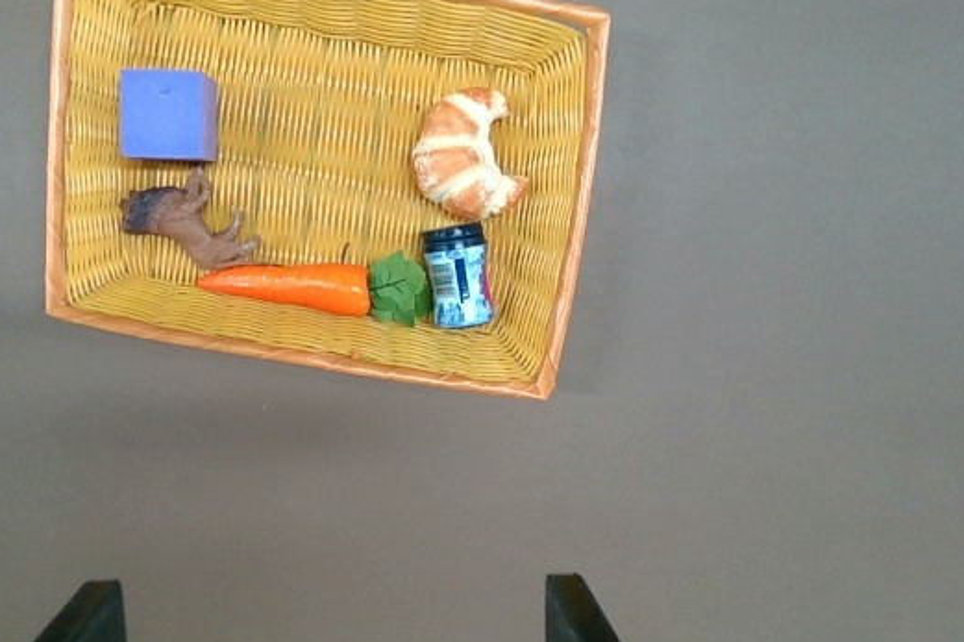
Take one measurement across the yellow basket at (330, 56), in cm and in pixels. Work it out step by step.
True size ≈ 39.6 cm
Opposite edges: (51, 121), (586, 206)
Size in pixels = √((586 - 51)² + (206 - 121)²) = 542 px
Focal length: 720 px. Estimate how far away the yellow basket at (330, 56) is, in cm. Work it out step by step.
Distance from the camera = focal length · true size / size in pixels = 720 · 39.6 / 542 = 52.6 cm
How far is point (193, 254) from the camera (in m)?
0.58
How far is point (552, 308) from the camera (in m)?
0.55
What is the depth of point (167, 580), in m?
0.64
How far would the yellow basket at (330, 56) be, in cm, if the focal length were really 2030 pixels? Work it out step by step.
Distance from the camera = focal length · true size / size in pixels = 2030 · 39.6 / 542 = 148.3 cm
